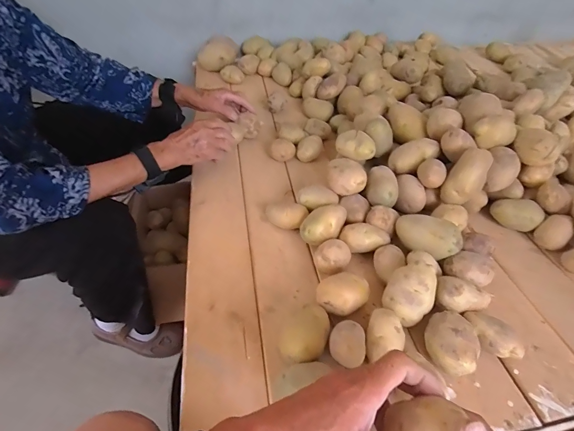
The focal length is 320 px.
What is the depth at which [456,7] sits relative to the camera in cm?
105.8

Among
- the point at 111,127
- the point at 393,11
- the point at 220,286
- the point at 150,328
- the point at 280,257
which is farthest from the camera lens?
the point at 393,11

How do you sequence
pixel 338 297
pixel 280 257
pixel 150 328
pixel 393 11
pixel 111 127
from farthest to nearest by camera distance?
pixel 393 11
pixel 111 127
pixel 150 328
pixel 280 257
pixel 338 297

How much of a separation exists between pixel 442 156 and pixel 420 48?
26.79 inches

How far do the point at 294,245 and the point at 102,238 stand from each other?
1.084 ft

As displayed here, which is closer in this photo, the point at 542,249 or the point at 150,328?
the point at 542,249

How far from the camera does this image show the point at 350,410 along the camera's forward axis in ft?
0.749

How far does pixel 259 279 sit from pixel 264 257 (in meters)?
0.044

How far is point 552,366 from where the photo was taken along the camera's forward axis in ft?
1.355

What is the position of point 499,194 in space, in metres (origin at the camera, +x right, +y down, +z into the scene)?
(0.382, -0.037, 0.584)

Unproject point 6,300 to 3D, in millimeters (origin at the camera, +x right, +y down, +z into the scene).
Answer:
(-783, 237, 903)

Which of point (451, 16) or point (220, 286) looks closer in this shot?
point (220, 286)

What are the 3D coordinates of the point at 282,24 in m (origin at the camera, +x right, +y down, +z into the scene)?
(-0.016, -0.621, 1.056)

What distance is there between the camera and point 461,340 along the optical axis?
15.06 inches

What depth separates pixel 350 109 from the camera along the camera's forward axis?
72.8 centimetres

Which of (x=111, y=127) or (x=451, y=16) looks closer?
(x=111, y=127)

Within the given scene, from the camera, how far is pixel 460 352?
1.233 feet

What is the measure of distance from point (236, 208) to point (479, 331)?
0.417 meters

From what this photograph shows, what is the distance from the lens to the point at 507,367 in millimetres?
411

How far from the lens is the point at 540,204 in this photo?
565 mm

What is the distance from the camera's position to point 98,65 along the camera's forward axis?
692 mm

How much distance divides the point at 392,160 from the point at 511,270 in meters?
0.275

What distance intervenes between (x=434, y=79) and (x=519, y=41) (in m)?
0.584
